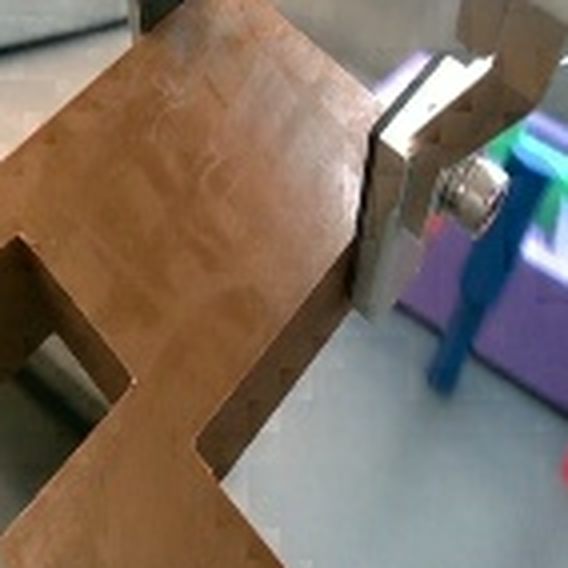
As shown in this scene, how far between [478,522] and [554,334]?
0.335ft

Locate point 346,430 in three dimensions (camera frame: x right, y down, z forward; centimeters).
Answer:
(2.8, 5.1, 29.0)

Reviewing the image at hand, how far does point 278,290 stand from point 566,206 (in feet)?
1.10

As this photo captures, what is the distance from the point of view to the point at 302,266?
0.12 metres

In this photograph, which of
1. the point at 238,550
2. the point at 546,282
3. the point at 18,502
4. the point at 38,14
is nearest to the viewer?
the point at 238,550

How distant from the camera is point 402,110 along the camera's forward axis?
4.47 inches

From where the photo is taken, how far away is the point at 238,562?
0.10 metres

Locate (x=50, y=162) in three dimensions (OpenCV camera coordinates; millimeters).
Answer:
(-49, -19, 128)

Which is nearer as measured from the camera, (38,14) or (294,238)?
(294,238)

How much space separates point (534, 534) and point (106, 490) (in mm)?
237

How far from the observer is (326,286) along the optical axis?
12.6 cm

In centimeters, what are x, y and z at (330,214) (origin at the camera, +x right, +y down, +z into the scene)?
(0.9, -1.1, 13.0)

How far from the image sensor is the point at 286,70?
14.6cm

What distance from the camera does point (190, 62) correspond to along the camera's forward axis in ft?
0.47

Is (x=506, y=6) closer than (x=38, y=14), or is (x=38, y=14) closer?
(x=506, y=6)

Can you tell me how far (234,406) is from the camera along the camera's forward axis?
11.4cm

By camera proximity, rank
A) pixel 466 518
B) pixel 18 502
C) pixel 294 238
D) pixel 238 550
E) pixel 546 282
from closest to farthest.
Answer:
pixel 238 550, pixel 294 238, pixel 18 502, pixel 466 518, pixel 546 282

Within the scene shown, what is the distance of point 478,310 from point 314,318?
0.20m

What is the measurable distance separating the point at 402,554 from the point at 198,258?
167 mm

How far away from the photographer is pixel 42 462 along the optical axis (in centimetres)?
22.5

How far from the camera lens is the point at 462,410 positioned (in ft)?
1.07

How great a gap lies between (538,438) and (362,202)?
0.817 ft
